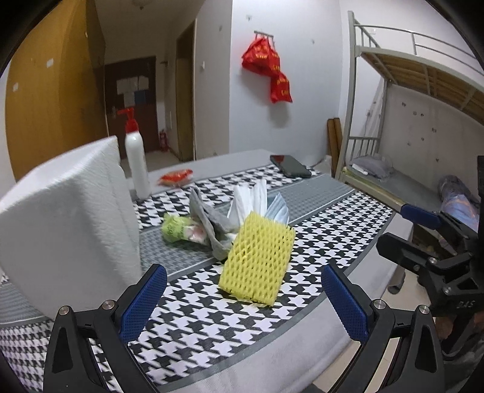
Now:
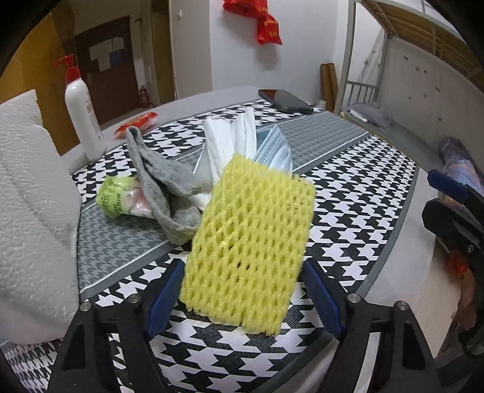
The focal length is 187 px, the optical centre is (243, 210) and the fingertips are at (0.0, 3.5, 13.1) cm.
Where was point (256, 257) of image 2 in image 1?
[261, 264]
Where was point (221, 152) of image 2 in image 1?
[245, 209]
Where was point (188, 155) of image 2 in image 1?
[221, 208]
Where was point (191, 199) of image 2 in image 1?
[226, 235]
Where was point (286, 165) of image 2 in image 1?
[284, 219]
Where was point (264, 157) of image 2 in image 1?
[271, 214]
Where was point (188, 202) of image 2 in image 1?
[225, 237]
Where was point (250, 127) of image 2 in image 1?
[263, 193]
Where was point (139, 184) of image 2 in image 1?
[199, 223]
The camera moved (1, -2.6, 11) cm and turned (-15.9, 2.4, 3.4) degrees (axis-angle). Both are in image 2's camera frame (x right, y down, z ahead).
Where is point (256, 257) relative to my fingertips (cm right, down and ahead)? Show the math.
Same point in image 1: (261, 264)
Lens distortion: small
With the camera's turn undone = (261, 264) rotated by (15.9, -2.4, -3.4) degrees = (254, 210)
Disparity in y = 210 - 257 = -47 px
Pixels from centre = 210 - 210 = 0 px
Depth = (focal length * move down - pixels from centre * move ahead) / disparity = (187 * (-2.6) - 0 * 11) / (-47) = (-486.2 - 0) / (-47) = -486.2 / (-47) = 10.3 cm
Right of the camera = (x - centre x) * depth / focal length = (256 - 243) * 10.3 / 187 = 0.7 cm
Down from the camera = (y - centre y) * depth / focal length = (257 - 210) * 10.3 / 187 = 2.6 cm
From the fingertips = (right, down, depth) - fingertips = (0.7, 2.6, 10.3) - (0.0, 3.5, 13.1) = (0.7, -0.9, -2.8) cm
Would closing now pinch that exact spot? maybe
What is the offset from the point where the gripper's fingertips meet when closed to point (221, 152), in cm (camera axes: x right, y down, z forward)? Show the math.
Same point in image 1: (245, 209)
Lens distortion: too large to triangulate
Depth by eye: about 17.2 cm
Right of the camera: about -2.1 cm
Down from the camera: about -5.5 cm
From the fingertips = (right, down, depth) - fingertips = (-2.1, -5.5, 17.2) - (0.0, 3.5, 13.1) = (-2.1, -9.0, 4.1) cm
Would closing now pinch that exact spot? no
